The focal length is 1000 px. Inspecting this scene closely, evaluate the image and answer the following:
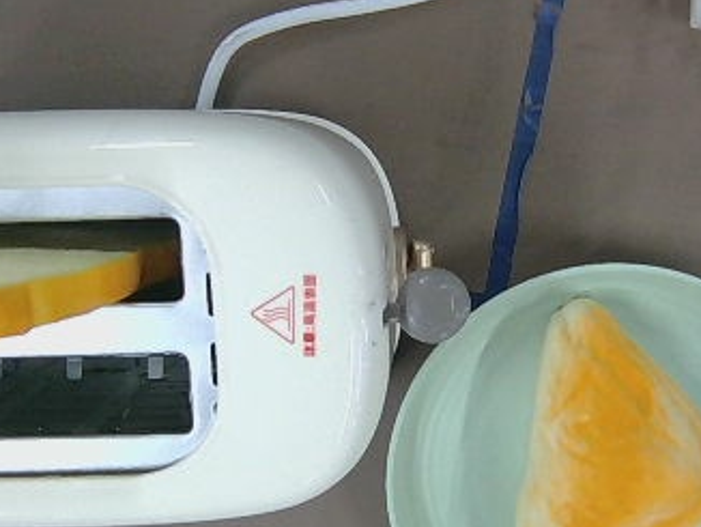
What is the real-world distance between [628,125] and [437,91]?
84mm

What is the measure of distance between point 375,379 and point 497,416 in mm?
159

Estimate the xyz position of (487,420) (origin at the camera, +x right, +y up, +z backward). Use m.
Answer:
(0.062, -0.071, -0.446)

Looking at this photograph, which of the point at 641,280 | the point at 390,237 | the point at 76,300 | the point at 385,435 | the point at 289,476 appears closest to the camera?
the point at 76,300

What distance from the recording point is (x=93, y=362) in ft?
1.251

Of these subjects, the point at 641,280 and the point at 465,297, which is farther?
the point at 641,280

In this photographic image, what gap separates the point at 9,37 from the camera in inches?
17.61

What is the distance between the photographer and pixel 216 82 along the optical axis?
0.440 metres

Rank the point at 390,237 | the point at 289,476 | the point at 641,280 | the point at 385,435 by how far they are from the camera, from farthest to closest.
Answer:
the point at 385,435 > the point at 641,280 > the point at 390,237 > the point at 289,476

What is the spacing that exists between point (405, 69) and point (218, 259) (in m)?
0.177

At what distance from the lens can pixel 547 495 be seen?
0.413 metres

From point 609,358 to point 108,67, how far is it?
9.81 inches

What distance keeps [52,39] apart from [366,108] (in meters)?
0.140

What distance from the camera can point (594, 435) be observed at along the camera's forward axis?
0.403 metres

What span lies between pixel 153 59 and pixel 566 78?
17.9 cm

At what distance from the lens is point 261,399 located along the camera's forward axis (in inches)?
11.70

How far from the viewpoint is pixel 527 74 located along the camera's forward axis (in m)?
0.434

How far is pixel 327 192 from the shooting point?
0.961ft

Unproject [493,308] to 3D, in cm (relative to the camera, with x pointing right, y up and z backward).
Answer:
(6.1, -1.9, -42.6)

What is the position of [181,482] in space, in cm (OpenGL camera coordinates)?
(-5.1, -6.7, -30.2)

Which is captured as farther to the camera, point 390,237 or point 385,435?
point 385,435

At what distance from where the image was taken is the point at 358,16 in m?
0.436

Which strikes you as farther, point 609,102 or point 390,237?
point 609,102
